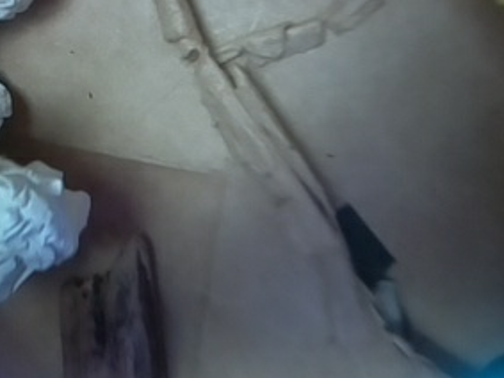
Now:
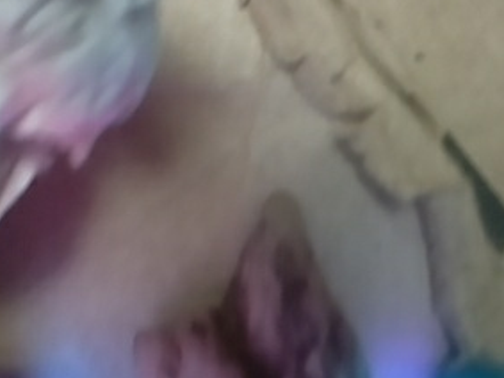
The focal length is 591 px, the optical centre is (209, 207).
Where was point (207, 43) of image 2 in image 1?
[201, 150]
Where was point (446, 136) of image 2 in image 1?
[345, 207]
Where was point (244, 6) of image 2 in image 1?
[216, 126]
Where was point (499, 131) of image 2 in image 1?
[382, 205]
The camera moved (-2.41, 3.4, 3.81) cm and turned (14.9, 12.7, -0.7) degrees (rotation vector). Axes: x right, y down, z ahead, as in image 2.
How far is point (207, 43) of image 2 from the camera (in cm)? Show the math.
Same point in image 1: (201, 150)
Lens distortion: small
Corrected for the turn = (201, 150) rotated by (-14.9, -12.7, 0.7) degrees = (66, 305)
Parallax in y = 305 − 43 = 262 px
Pixels from centre = 305 − 207 = 98 px
Depth = (focal length × move down − pixels from centre × move ahead) ÷ parallax = (591 × 3.4 − 98 × 3.81) ÷ 262 = (2009.4 − 373.38) ÷ 262 = 1636.02 ÷ 262 = 6.2 cm
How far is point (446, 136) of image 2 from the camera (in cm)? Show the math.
Same point in image 1: (345, 207)
Lens distortion: small
Corrected for the turn = (345, 207) rotated by (-14.9, -12.7, 0.7) degrees = (212, 364)
Parallax in x = 212 − 446 = -234 px
Pixels from centre = 212 − 209 = 3 px
Depth = (focal length × move right − pixels from centre × move ahead) ÷ parallax = (591 × (-2.41) − 3 × 3.81) ÷ (-234) = (-1424.31 − 11.43) ÷ (-234) = -1435.74 ÷ (-234) = 6.1 cm
